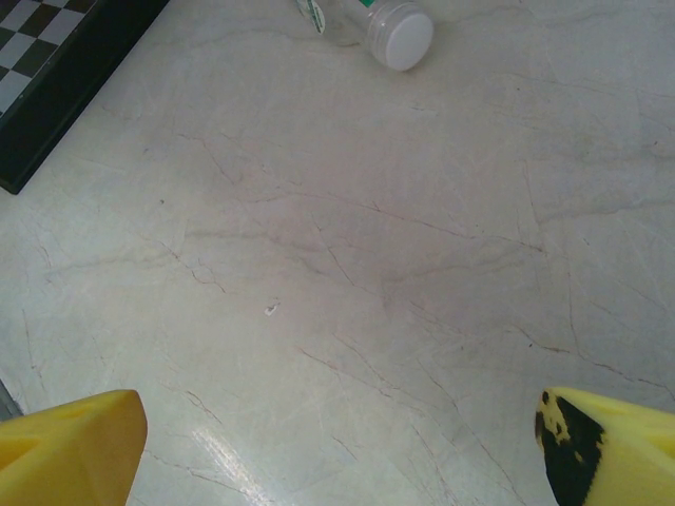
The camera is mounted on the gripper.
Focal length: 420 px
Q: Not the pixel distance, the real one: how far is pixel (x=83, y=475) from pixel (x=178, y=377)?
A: 19.9 centimeters
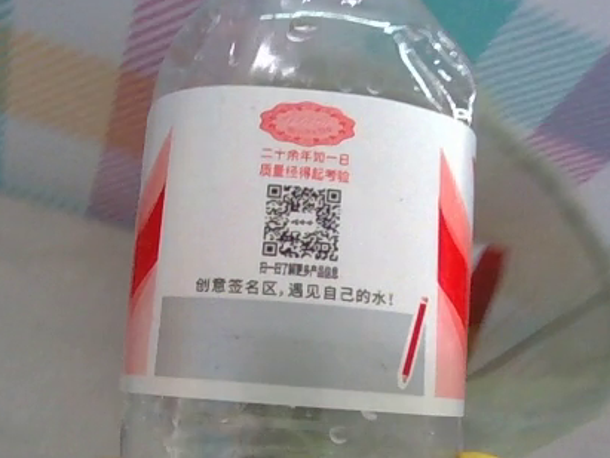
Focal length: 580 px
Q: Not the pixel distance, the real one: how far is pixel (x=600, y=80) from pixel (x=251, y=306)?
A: 50.1 centimeters
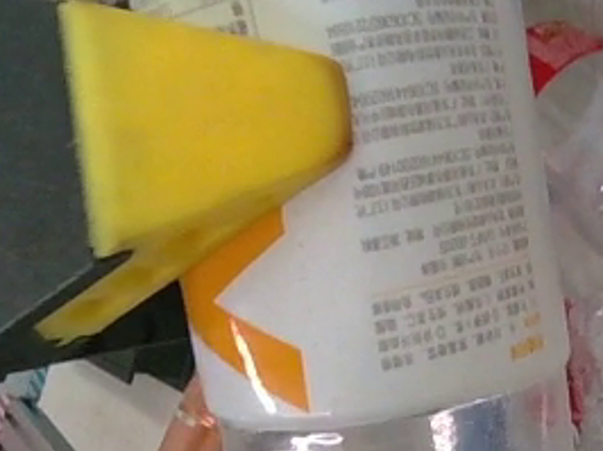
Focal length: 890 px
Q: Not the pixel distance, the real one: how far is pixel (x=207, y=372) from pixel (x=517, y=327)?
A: 5.2 centimeters
